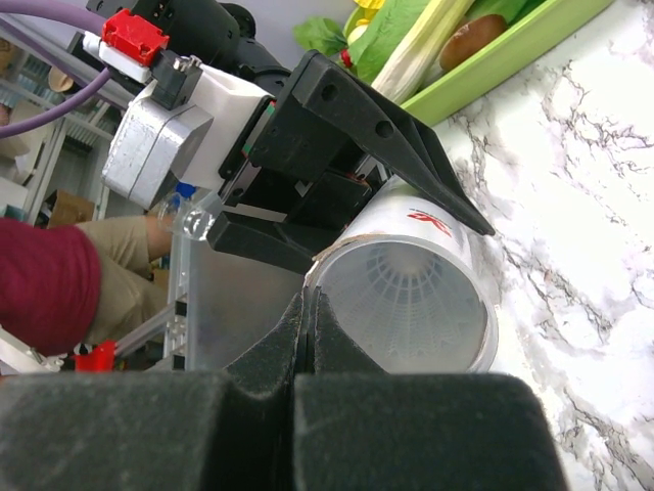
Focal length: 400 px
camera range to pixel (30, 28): 56 centimetres.
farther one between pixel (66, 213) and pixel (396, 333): Pixel (66, 213).
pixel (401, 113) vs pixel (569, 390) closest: Pixel (401, 113).
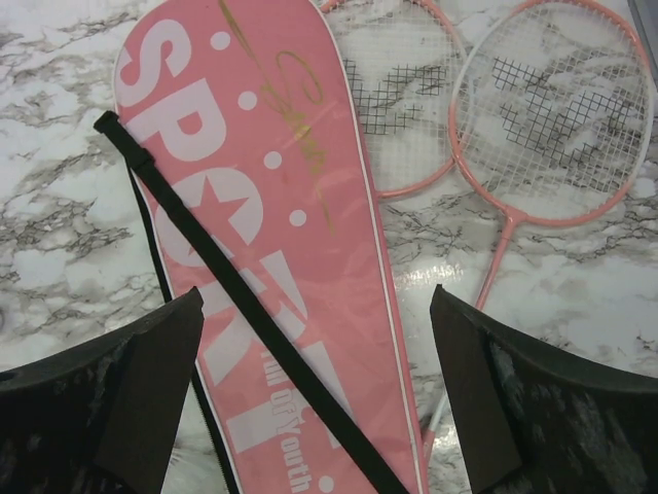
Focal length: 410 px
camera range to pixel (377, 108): 42 centimetres.
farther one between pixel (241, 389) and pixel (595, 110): Pixel (595, 110).
